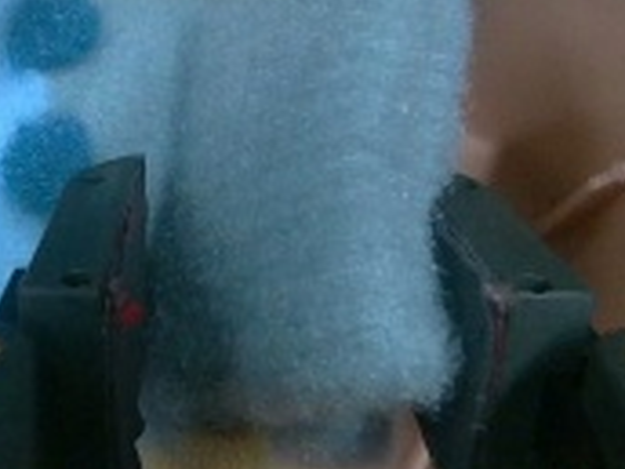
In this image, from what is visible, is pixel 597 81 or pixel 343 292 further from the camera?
pixel 597 81

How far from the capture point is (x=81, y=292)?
0.226 ft

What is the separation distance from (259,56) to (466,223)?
38mm

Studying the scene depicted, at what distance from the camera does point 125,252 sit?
8.2 cm

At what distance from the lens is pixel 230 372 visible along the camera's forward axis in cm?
10.3

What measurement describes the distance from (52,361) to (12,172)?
4.7 cm

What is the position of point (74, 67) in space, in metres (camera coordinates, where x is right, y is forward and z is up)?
(-0.034, 0.110, 0.024)

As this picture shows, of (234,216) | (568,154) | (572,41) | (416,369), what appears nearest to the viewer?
(416,369)

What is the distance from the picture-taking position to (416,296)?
0.271 ft

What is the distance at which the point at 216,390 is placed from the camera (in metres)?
0.105

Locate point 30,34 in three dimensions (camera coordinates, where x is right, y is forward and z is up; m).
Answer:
(-0.040, 0.107, 0.029)

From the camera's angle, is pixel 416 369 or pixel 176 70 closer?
pixel 416 369

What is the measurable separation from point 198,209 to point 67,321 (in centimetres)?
3.8

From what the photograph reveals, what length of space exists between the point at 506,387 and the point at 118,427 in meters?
0.036

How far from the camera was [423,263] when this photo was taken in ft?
0.277

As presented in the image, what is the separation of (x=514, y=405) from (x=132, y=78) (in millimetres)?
68

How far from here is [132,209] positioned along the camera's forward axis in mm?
86

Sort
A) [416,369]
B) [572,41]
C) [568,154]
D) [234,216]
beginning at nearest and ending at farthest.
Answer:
[416,369]
[234,216]
[572,41]
[568,154]

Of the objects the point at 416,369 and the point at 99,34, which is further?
the point at 99,34

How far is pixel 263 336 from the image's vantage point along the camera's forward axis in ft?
0.326

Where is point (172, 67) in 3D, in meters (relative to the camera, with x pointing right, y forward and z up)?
(-0.020, 0.112, 0.024)

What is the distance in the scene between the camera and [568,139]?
0.485ft

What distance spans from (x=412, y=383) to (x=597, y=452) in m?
0.017
